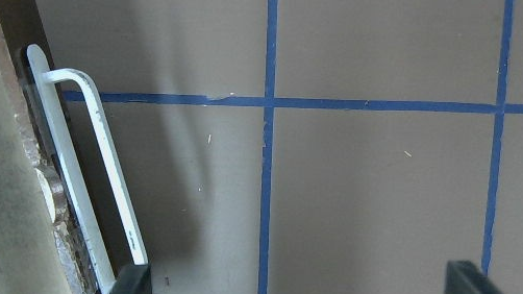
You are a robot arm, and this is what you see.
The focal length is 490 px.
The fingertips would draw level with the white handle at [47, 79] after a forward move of 0.183 m.
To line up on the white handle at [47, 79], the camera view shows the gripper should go up.
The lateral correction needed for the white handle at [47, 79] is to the left.
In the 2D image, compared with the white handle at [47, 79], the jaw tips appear lower.
